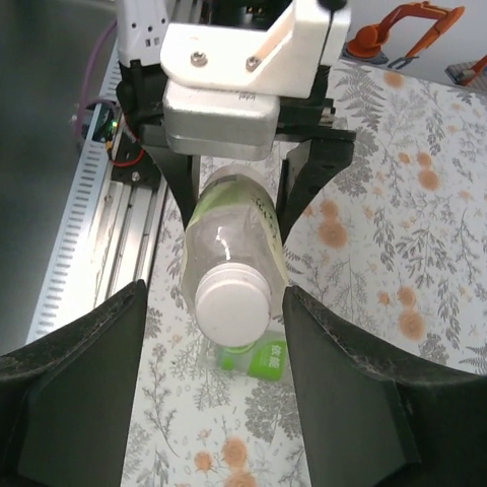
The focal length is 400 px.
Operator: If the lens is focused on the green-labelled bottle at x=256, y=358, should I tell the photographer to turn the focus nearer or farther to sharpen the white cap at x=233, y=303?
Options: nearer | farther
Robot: nearer
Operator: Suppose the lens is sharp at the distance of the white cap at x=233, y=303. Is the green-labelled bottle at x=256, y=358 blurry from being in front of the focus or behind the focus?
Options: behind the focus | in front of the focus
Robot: behind the focus
